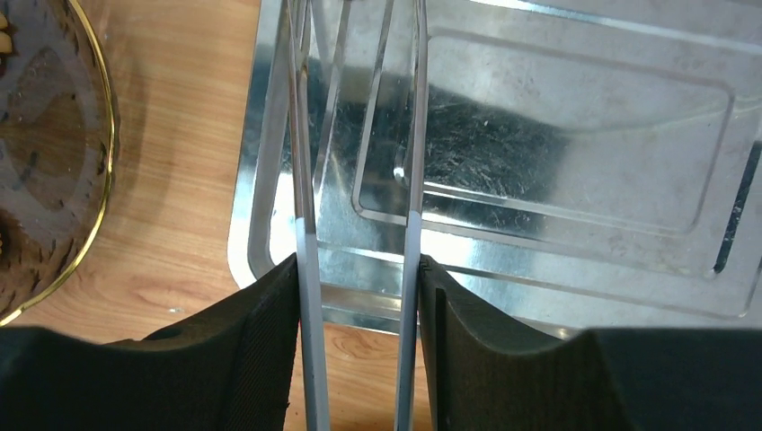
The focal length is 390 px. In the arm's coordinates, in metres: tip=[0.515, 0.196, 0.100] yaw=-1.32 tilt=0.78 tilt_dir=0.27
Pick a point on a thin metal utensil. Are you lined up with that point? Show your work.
Thin metal utensil: pixel (310, 301)
Where the gripper would land if lowered vertically: (369, 235)
Error right in the image ≈ -0.016 m
Error up in the image ≈ -0.008 m
Image right, in the arm's axes = (cos(yaw), sin(yaw)) = (cos(-1.32), sin(-1.32)) = (0.248, -0.969)
Image up, in the arm's axes = (-sin(yaw), cos(yaw)) = (0.969, 0.248)
Move = error right * image right + error up * image up = -0.016 * (0.248, -0.969) + (-0.008) * (0.969, 0.248) = (-0.012, 0.014) m
New position = tip + move = (0.515, 0.196) + (-0.012, 0.014) = (0.503, 0.210) m
Distance to move = sqrt((-0.012)^2 + 0.014^2) = 0.018 m
Lined up (within 0.02 m)? 0.018 < 0.02, so yes
